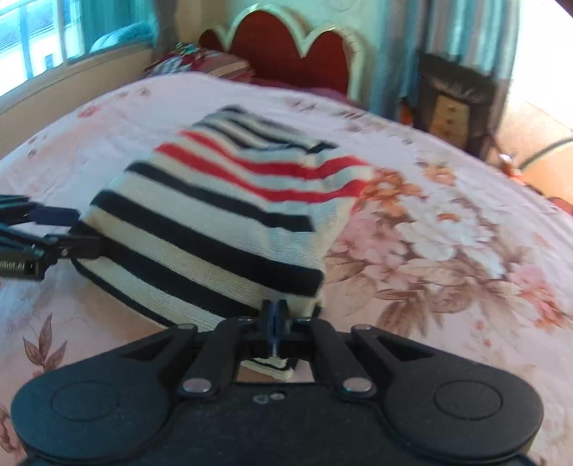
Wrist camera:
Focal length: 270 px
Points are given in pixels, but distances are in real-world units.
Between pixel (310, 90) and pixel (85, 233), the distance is 165 centimeters.
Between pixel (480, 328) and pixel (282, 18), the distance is 190 centimeters.
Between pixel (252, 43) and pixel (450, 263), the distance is 194 centimeters.
